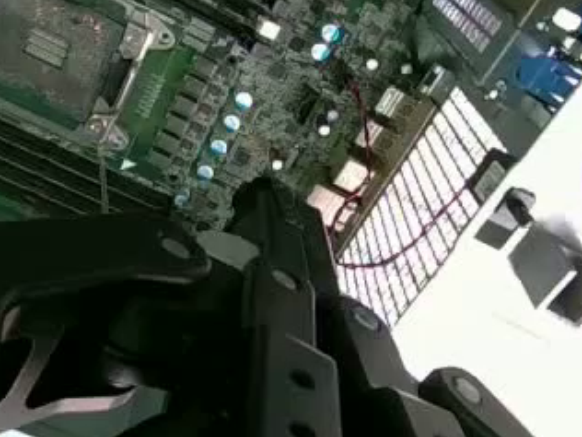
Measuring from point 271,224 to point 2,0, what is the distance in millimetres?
236

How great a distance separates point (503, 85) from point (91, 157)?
0.21 m

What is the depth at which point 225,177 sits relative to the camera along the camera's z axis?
0.37 metres

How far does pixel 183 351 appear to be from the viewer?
0.11 metres

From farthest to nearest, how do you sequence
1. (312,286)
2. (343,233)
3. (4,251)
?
(343,233) → (312,286) → (4,251)

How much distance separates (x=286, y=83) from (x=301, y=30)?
0.03 meters

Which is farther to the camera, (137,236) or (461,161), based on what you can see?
(461,161)

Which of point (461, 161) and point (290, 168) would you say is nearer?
point (461, 161)

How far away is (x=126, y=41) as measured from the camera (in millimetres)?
333

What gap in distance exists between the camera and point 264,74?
13.70 inches

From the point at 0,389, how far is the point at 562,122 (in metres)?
0.16

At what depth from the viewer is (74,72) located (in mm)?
340

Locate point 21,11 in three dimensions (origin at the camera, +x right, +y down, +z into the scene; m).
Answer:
(-0.122, -0.093, 0.326)

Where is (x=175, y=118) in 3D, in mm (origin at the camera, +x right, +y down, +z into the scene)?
(-55, -47, 348)

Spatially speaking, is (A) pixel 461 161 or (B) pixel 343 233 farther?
(B) pixel 343 233

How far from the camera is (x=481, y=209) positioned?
216 mm

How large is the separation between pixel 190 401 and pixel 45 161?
0.28m

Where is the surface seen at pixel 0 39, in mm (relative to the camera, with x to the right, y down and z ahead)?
(-133, -82, 331)

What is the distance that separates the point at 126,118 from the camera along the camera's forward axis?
0.35 metres

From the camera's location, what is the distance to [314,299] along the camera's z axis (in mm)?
127

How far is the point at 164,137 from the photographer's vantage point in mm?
352

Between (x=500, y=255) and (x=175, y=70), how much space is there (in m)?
0.19

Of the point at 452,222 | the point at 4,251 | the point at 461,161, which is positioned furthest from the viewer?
the point at 461,161
